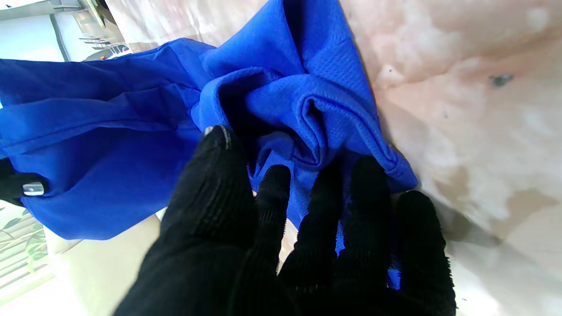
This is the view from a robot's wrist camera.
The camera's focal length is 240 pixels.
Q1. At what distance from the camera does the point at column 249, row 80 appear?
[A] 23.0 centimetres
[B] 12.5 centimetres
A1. [B] 12.5 centimetres

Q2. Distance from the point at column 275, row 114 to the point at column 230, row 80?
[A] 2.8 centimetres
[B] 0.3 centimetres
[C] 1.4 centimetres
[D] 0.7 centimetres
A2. [A] 2.8 centimetres

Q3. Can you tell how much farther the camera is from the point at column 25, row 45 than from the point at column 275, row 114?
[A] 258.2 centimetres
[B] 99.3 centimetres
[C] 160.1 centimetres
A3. [C] 160.1 centimetres

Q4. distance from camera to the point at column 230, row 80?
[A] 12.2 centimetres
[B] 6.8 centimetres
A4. [A] 12.2 centimetres

